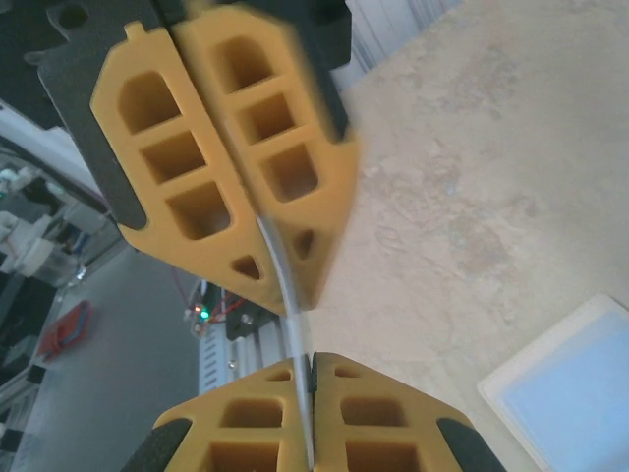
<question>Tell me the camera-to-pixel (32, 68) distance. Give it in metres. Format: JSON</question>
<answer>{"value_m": 0.092}</answer>
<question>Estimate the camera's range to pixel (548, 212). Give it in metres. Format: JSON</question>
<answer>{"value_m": 0.315}</answer>
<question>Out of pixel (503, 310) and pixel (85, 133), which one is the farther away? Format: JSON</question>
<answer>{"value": "pixel (503, 310)"}</answer>
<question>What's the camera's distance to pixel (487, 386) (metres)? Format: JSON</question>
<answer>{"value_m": 0.265}</answer>
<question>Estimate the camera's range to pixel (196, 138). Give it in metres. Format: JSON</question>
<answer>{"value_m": 0.075}</answer>
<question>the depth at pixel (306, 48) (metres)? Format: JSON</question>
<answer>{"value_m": 0.076}</answer>
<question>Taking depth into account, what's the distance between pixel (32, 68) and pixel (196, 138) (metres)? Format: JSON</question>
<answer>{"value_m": 0.052}</answer>
